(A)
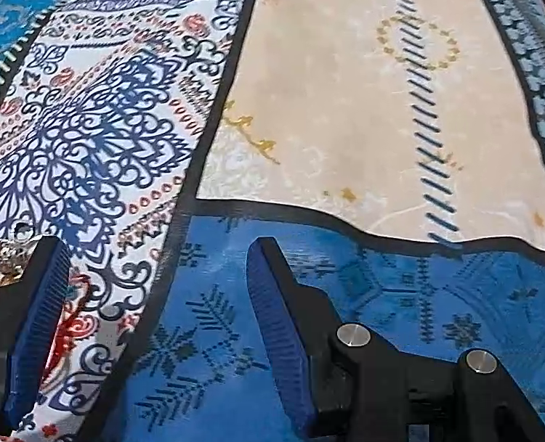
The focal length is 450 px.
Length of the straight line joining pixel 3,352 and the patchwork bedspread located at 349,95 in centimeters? 19.2 centimetres
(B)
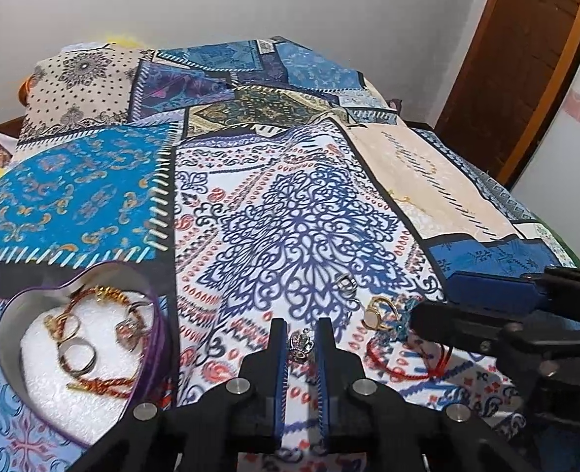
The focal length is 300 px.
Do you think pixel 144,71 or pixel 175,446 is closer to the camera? pixel 175,446
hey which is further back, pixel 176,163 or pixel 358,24 pixel 358,24
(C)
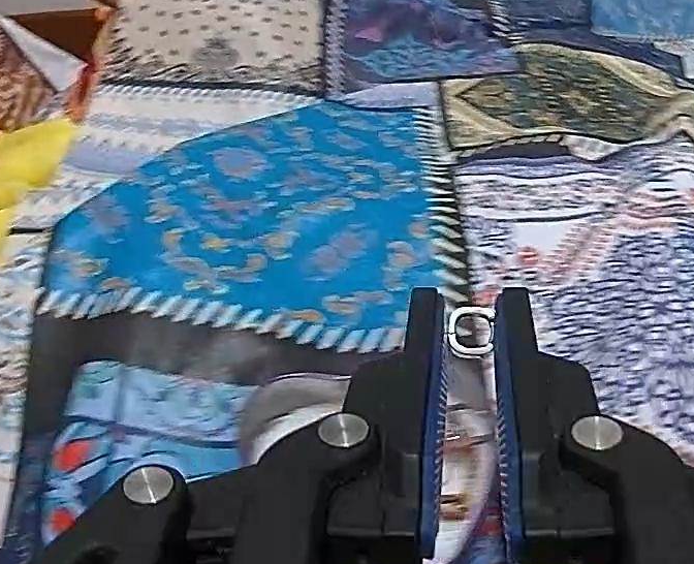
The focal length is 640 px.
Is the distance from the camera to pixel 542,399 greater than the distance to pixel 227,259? no
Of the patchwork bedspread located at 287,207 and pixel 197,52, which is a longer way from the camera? pixel 197,52
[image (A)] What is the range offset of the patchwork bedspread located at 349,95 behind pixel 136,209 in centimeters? 4.9 centimetres
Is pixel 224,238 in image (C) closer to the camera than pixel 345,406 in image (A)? no
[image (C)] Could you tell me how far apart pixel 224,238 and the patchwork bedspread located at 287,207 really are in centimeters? 4.7 centimetres
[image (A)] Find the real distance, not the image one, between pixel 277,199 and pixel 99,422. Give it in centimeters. 9.8 centimetres
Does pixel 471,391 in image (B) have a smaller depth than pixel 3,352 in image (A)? no
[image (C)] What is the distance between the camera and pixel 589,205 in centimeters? 36.4 centimetres
